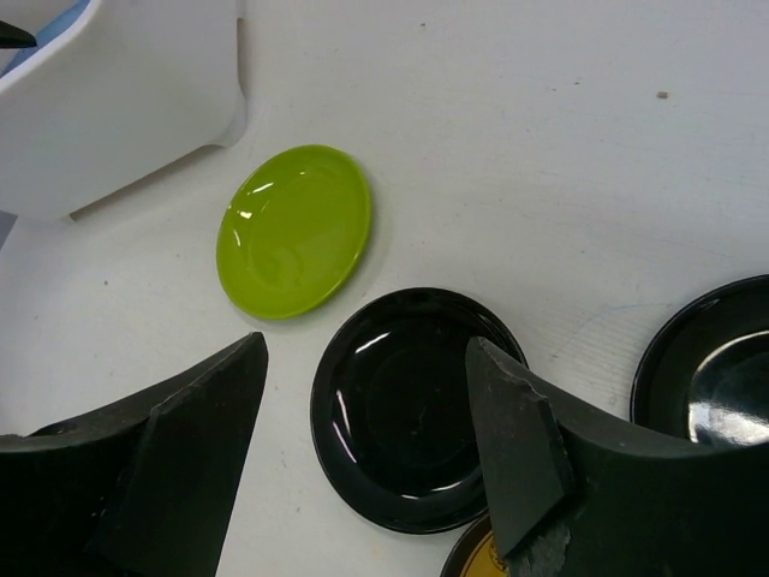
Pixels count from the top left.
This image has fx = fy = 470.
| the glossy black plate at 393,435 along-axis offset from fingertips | 40 millimetres |
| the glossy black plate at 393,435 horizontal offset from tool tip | right 12 millimetres |
